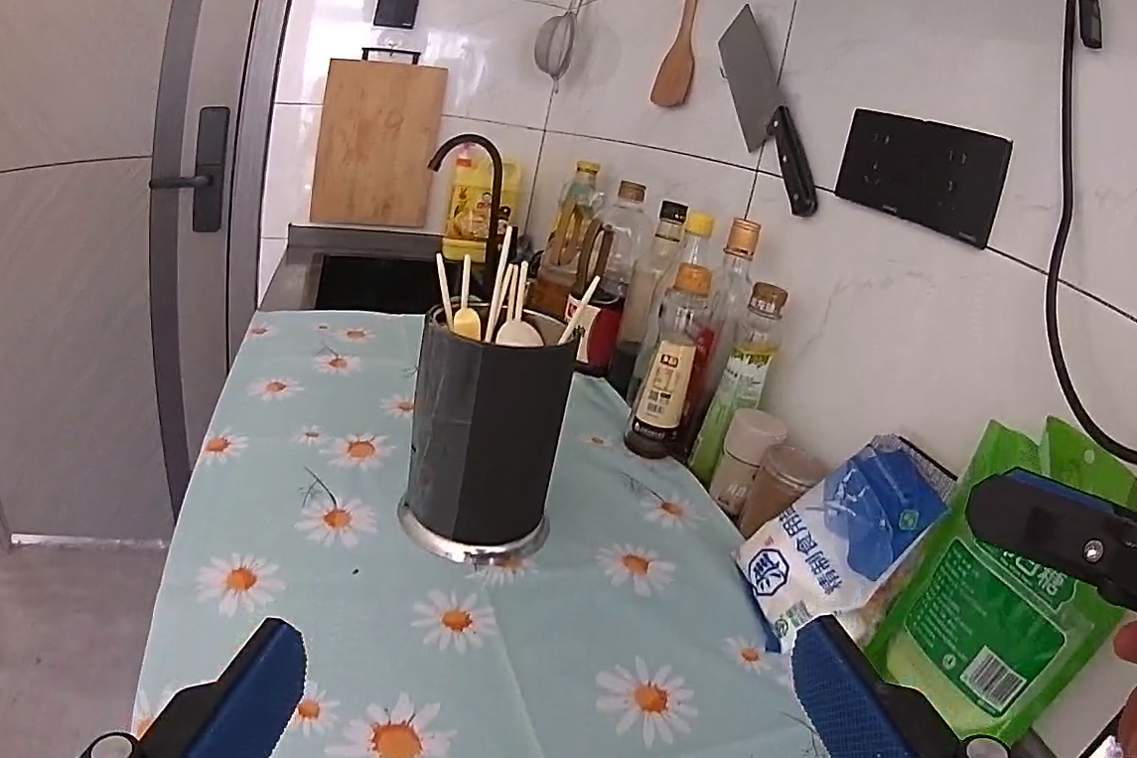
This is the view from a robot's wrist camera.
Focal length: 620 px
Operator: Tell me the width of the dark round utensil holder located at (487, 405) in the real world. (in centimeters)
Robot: 10.2cm
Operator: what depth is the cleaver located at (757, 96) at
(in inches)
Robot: 22.3in
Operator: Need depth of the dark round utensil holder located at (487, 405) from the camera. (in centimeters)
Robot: 38.8cm
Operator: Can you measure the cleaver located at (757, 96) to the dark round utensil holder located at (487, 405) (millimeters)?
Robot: 482mm
